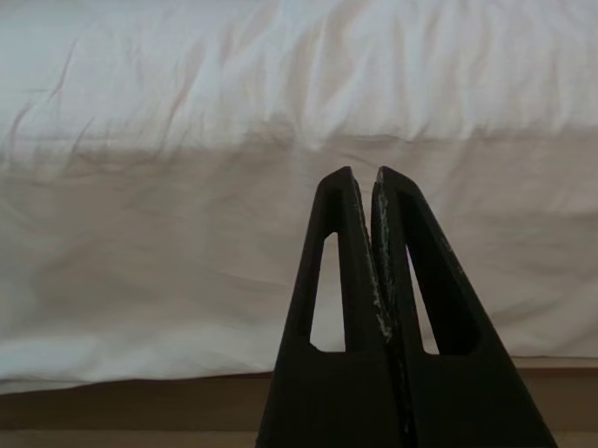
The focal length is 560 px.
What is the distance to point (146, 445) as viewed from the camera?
786mm

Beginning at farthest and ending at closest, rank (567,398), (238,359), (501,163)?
1. (567,398)
2. (238,359)
3. (501,163)

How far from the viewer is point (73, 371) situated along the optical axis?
493mm

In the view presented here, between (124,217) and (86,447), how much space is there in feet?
1.722

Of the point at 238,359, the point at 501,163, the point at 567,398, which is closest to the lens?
the point at 501,163

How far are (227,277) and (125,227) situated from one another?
0.082 meters

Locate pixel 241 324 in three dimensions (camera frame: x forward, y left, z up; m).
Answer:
(0.460, 0.045, -0.082)

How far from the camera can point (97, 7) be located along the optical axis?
0.421m

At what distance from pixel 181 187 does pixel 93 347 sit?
0.193 meters

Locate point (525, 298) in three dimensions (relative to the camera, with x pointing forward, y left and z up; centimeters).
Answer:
(42.6, -17.6, -5.8)

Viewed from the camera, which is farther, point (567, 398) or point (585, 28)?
point (567, 398)

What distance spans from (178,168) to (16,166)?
0.354ft

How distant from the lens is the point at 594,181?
35.8 centimetres

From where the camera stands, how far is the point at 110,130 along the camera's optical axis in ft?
1.200

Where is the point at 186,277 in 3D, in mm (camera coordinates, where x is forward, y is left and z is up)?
(437, 85, -40)

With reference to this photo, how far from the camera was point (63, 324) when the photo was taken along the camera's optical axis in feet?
1.589

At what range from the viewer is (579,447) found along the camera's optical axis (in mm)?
739

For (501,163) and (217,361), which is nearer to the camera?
(501,163)

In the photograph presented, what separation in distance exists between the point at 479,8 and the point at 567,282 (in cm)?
21.2

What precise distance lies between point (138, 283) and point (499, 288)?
0.908 feet

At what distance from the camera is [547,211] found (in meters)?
0.372

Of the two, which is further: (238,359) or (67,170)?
(238,359)

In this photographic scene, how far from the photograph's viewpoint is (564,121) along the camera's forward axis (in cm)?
34.5
